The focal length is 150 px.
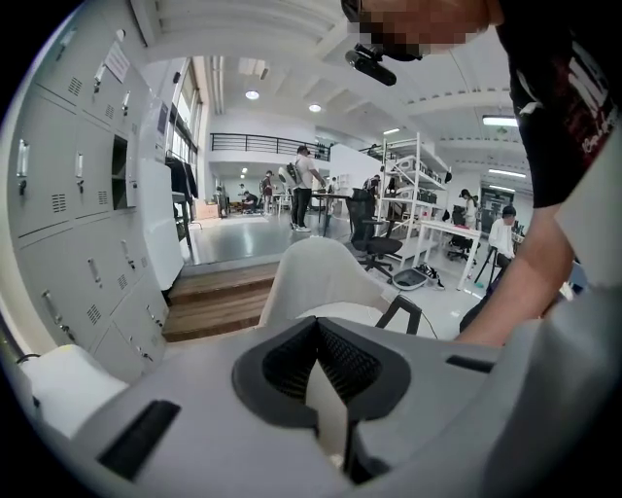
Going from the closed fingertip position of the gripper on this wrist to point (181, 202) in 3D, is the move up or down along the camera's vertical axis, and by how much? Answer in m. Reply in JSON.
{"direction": "up", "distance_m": 0.648}

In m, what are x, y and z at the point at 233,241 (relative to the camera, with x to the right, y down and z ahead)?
(-1.198, -0.059, 2.078)

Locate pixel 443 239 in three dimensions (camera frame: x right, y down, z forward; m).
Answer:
(3.885, -0.172, 3.479)

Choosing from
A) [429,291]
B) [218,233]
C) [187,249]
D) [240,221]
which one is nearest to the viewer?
[429,291]

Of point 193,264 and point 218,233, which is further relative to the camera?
point 218,233

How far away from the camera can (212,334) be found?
852 millimetres

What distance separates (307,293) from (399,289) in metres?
1.449

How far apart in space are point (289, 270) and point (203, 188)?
569.5cm

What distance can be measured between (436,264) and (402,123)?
2.769 m

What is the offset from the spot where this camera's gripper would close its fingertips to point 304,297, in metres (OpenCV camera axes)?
(-0.036, 0.134, 0.404)

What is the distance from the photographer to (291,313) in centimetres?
47.5

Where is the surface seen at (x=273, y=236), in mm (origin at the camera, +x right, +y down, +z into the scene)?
(-650, -147, 2409)

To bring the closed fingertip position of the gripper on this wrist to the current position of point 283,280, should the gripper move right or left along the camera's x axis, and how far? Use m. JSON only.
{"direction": "left", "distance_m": 0.100}

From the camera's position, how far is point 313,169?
2.422 meters

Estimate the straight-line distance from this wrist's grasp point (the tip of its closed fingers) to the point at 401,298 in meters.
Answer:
0.480

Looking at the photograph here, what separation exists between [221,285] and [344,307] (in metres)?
1.137

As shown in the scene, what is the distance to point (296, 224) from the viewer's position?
2747 mm

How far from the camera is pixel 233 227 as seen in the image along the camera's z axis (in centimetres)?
309.1

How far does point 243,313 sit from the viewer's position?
1005mm

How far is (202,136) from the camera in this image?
365.3 centimetres

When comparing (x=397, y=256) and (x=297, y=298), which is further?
(x=397, y=256)

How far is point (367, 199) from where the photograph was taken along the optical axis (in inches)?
73.91

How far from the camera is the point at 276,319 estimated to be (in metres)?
0.406

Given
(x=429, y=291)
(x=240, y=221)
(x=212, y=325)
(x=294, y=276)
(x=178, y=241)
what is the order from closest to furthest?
1. (x=294, y=276)
2. (x=212, y=325)
3. (x=178, y=241)
4. (x=429, y=291)
5. (x=240, y=221)

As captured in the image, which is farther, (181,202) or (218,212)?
(218,212)

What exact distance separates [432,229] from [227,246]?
3.178 meters

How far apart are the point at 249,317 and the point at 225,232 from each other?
2.149 metres
